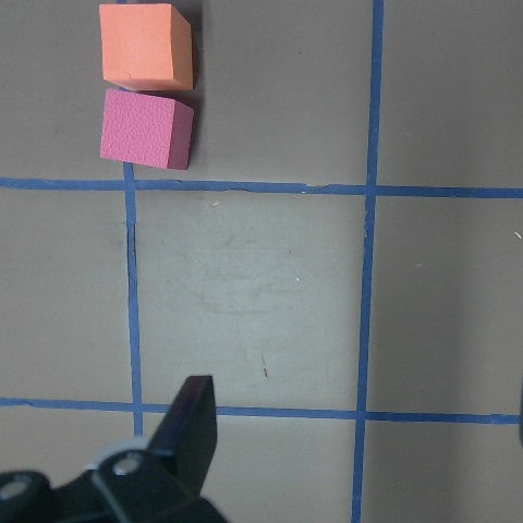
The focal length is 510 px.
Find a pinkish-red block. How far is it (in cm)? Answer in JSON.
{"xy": [145, 131], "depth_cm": 43.8}
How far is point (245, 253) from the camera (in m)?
0.52
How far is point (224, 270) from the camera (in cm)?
51.9
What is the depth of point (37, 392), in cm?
54.7
